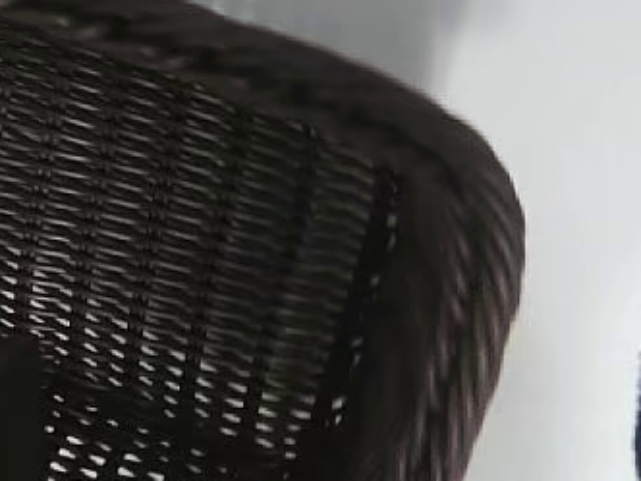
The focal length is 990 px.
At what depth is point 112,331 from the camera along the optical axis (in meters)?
0.333

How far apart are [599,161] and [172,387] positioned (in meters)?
0.154

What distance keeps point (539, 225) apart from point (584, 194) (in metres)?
0.016

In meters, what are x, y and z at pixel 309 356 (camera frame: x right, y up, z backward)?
(-0.003, -0.037, -0.321)

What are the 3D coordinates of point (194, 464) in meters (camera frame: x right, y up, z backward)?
(-0.040, -0.071, -0.324)

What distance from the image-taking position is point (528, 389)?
0.309 m

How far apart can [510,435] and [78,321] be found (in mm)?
145

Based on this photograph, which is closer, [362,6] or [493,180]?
[493,180]

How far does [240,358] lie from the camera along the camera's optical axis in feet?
1.073

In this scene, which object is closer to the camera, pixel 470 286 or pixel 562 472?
pixel 470 286

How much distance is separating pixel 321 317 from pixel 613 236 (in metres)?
0.093

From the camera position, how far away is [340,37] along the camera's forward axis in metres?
0.313

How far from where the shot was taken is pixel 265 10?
0.320 metres

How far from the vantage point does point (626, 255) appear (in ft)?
0.963

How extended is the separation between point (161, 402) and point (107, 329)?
30 mm

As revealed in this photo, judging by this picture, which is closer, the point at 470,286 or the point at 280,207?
the point at 470,286

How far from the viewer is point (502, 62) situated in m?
0.297

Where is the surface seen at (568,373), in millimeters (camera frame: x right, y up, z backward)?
(75, -40, -304)

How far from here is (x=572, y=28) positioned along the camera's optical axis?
289mm

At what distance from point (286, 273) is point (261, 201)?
2.4 cm

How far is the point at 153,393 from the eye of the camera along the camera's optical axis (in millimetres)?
333
